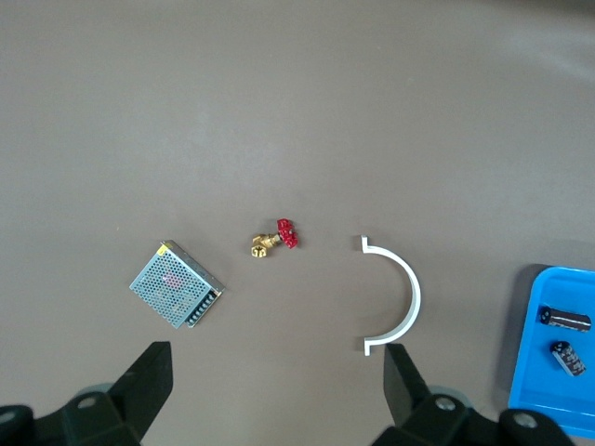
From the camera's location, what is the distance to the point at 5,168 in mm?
650

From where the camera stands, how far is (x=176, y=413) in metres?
0.661

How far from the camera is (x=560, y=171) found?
22.33 inches

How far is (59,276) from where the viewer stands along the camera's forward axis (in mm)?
658

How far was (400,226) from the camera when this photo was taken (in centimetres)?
59.7

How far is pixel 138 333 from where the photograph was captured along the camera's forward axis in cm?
65.4

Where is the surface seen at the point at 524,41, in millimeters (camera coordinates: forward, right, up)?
(557, 350, 290)

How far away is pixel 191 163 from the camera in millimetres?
620

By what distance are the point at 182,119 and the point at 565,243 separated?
0.665m

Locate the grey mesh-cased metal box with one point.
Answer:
(176, 286)

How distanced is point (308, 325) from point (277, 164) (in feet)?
0.923

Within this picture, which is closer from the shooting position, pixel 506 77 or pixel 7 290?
pixel 506 77

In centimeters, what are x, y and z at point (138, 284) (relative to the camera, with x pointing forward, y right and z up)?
(61.2, -27.7, -9.9)

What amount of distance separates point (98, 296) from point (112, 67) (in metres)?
0.409

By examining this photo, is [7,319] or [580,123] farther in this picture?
[7,319]

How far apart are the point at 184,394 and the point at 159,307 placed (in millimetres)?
176

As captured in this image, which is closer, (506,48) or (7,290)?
(506,48)

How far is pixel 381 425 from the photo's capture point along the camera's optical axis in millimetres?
628
